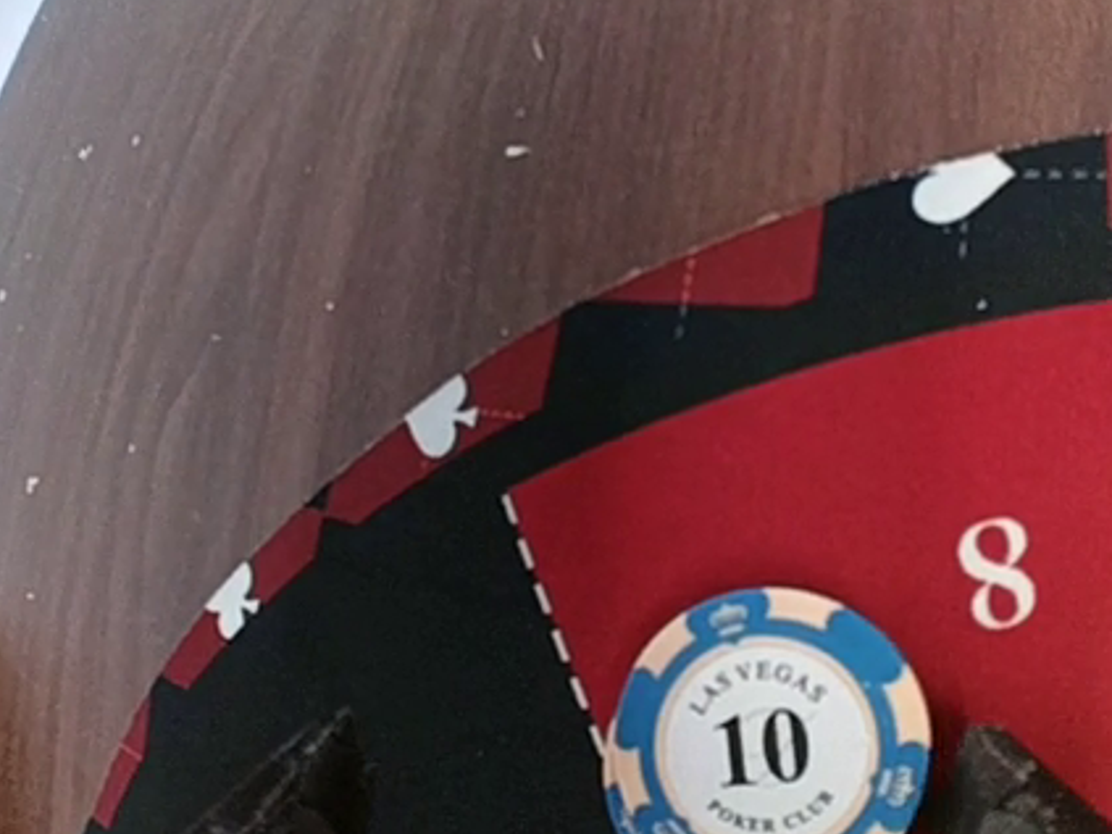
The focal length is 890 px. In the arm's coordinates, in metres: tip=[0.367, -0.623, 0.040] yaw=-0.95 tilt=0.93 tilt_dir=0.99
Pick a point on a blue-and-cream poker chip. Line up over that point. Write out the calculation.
Blue-and-cream poker chip: at (771, 748)
Spot straight below the gripper: (684, 773)
Gap right in the image ≈ 0.012 m
Gap up in the image ≈ 0.004 m
Image right, in the arm's axes = (cos(yaw), sin(yaw)) = (cos(-0.95), sin(-0.95)) = (0.582, -0.813)
Image up, in the arm's axes = (-sin(yaw), cos(yaw)) = (0.813, 0.582)
Move = gap right * image right + gap up * image up = 0.012 * (0.582, -0.813) + 0.004 * (0.813, 0.582) = (0.010, -0.007) m
New position = tip + move = (0.367, -0.623) + (0.010, -0.007) = (0.377, -0.630) m
Length of the move = sqrt(0.010^2 + (-0.007)^2) = 0.012 m
Lined up to begin with (within 0.02 m)? 0.012 < 0.02, so yes
